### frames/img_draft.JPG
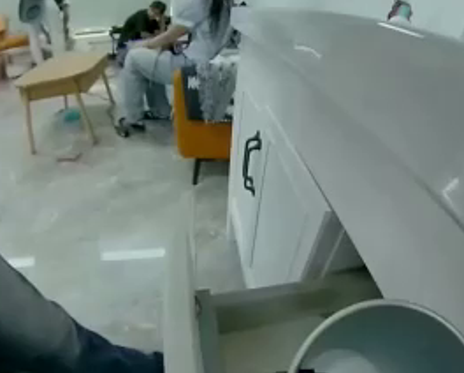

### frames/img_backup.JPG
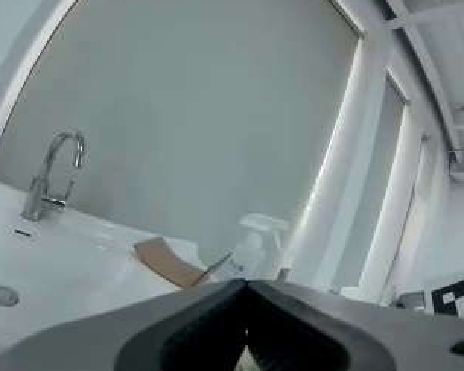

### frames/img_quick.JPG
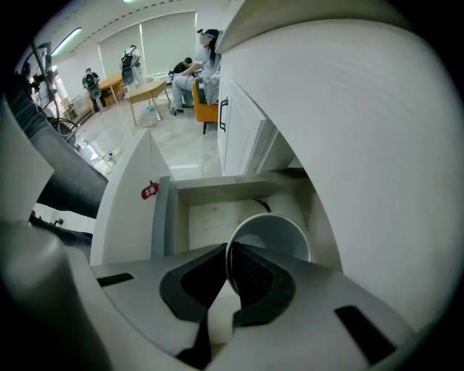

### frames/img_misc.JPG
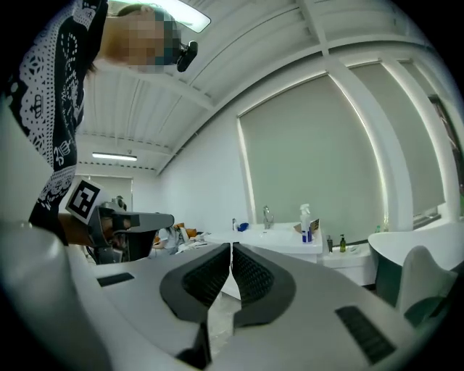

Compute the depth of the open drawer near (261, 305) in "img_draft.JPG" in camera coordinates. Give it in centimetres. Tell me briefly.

Somewhere near 23.5 centimeters.

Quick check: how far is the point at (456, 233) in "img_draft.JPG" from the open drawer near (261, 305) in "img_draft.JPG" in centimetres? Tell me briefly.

Around 18.9 centimeters.

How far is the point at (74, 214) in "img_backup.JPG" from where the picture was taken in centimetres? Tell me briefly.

60.5 centimeters from the camera.

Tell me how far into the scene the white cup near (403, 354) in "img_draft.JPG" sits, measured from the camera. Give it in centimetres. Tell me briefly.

Somewhere near 9.1 centimeters.

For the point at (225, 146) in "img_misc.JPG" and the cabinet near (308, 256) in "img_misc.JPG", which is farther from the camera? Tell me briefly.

The point at (225, 146) in "img_misc.JPG", it's more distant.

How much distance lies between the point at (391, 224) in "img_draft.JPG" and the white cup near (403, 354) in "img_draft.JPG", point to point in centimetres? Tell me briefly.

About 7.8 centimeters apart.

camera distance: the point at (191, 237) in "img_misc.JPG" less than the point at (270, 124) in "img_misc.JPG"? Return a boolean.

false

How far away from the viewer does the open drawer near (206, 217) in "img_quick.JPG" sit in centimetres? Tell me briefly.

It's about 17.5 centimeters away.

